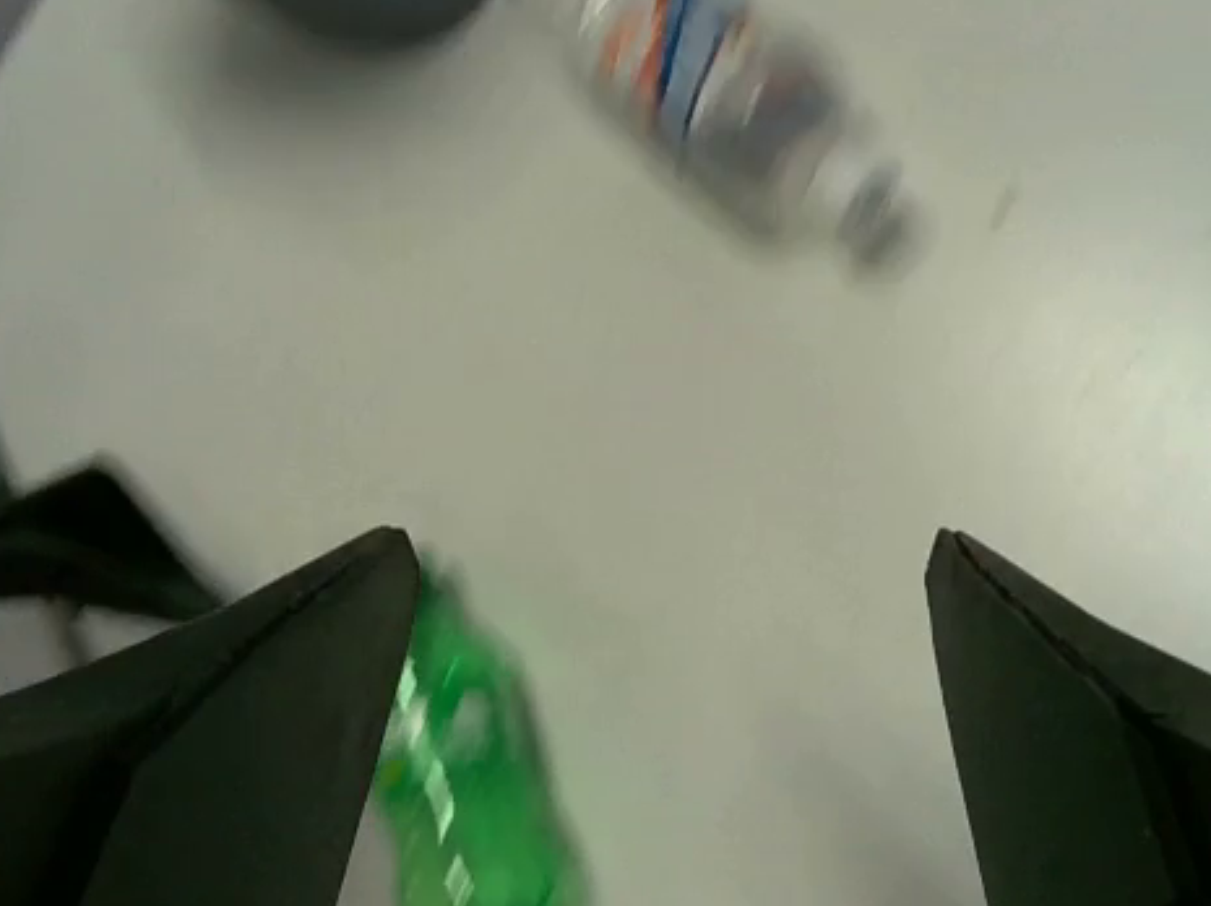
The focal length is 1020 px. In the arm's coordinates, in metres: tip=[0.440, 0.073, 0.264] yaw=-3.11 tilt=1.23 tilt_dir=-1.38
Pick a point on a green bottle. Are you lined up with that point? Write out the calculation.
Green bottle: at (485, 855)
Spot straight below the gripper: (983, 681)
Offset right in the image: about -0.185 m
Offset up in the image: about -0.061 m
Image right, in the arm's axes = (cos(yaw), sin(yaw)) = (cos(-3.11), sin(-3.11)) = (-1.000, -0.032)
Image up, in the arm's axes = (-sin(yaw), cos(yaw)) = (0.032, -1.000)
Move = offset right * image right + offset up * image up = -0.185 * (-1.000, -0.032) + (-0.061) * (0.032, -1.000) = (0.183, 0.067) m
New position = tip + move = (0.440, 0.073) + (0.183, 0.067) = (0.623, 0.140) m
Distance to move = sqrt(0.183^2 + 0.067^2) = 0.195 m
Lined up (within 0.02 m)? 0.195 >= 0.02, so no
